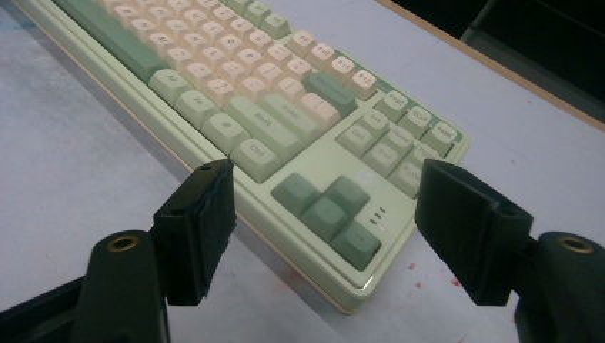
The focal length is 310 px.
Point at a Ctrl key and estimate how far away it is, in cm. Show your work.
Position in the image: (254, 159)
Edges: (240, 145), (272, 173)
Span in the image = √((272 - 240)² + (173 - 145)²) = 43 px
Actual span ≈ 2.2 cm
Distance from the camera = focal length · actual span / span in the image = 310 · 2.2 / 43 = 15.9 cm
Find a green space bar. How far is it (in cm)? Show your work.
Position in the image: (133, 53)
Edges: (101, 44), (119, 23)
Span in the image = √((119 - 101)² + (44 - 23)²) = 28 px
Actual span ≈ 1.8 cm
Distance from the camera = focal length · actual span / span in the image = 310 · 1.8 / 28 = 19.9 cm
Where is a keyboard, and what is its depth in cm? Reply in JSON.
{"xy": [248, 93], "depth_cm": 19.0}
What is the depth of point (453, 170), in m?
0.087
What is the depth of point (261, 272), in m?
0.152
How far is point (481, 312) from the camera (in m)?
0.171
